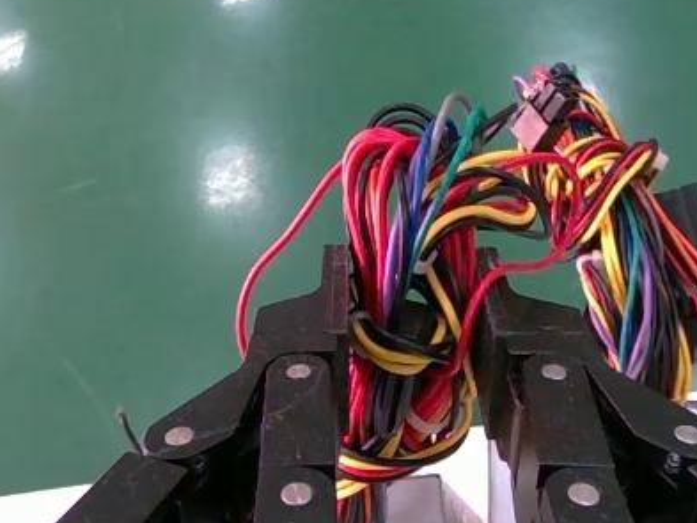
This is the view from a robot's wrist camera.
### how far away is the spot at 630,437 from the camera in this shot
0.098 meters

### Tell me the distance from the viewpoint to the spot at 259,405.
0.108 meters

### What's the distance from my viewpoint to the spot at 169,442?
0.097 meters

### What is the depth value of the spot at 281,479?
0.088 meters

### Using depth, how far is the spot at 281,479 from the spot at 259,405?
0.022 meters

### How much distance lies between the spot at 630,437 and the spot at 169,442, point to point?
0.059 meters

